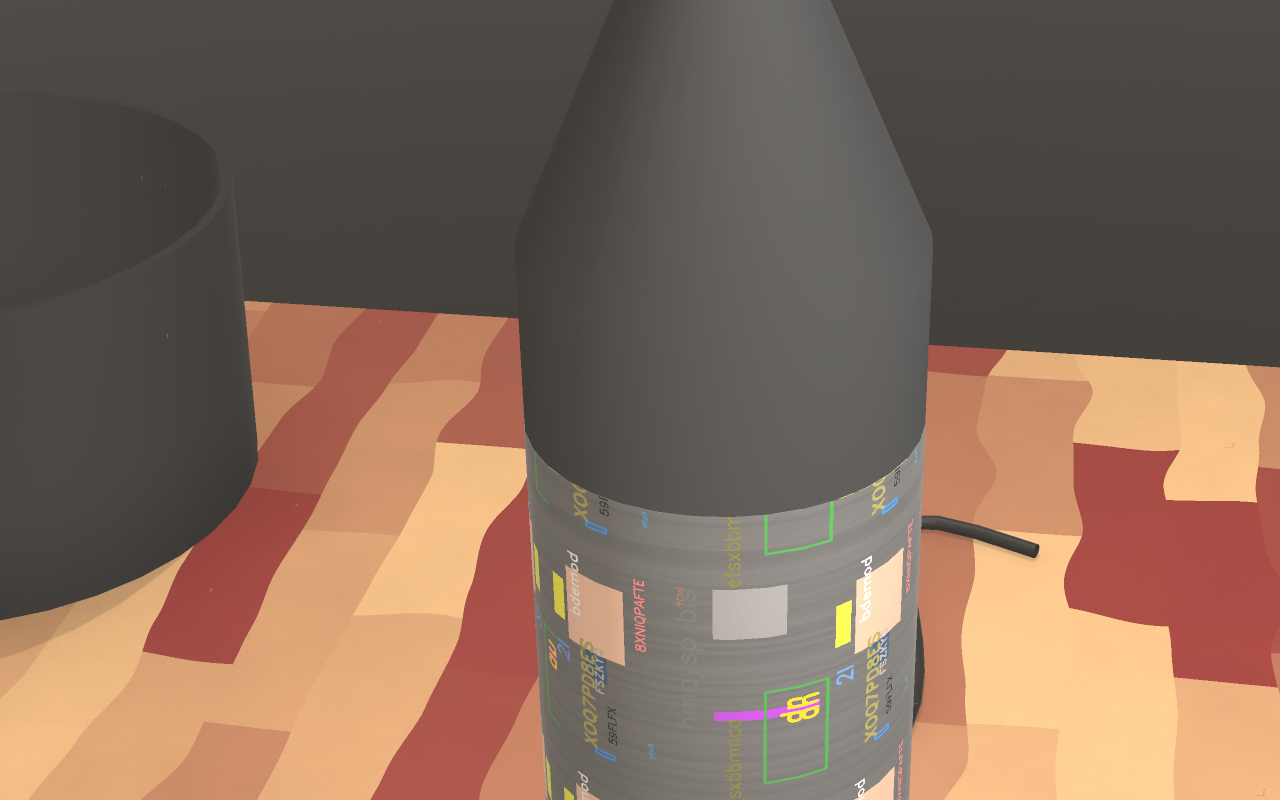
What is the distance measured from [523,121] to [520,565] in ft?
7.059

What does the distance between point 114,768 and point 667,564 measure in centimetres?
23.4

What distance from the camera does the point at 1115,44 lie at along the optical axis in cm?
294.5

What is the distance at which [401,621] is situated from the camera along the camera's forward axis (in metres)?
0.625

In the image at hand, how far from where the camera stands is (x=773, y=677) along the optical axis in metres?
0.406

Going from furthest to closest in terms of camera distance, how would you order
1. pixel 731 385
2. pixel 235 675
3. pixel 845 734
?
pixel 235 675
pixel 845 734
pixel 731 385

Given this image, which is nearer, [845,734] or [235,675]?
[845,734]

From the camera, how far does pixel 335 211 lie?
2537 millimetres

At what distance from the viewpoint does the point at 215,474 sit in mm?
664

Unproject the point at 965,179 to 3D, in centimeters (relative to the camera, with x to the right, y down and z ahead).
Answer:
(37.7, -25.5, 257.3)

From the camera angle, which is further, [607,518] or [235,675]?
[235,675]

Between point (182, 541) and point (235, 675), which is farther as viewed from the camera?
point (182, 541)

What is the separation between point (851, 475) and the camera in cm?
39.2

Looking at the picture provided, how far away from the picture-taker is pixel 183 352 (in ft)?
2.081

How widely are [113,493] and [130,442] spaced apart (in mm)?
16

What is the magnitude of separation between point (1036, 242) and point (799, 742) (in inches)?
81.05

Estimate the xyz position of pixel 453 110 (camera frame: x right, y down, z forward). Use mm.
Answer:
(-235, -365, 2798)

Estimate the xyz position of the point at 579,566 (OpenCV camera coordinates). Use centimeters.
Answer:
(-1.1, 3.1, 40.8)

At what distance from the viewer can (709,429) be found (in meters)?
0.380

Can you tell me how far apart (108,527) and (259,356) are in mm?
144

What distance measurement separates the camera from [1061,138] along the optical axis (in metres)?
2.672

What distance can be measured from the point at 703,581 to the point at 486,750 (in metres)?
0.194

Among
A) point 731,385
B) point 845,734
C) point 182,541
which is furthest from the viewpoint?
point 182,541
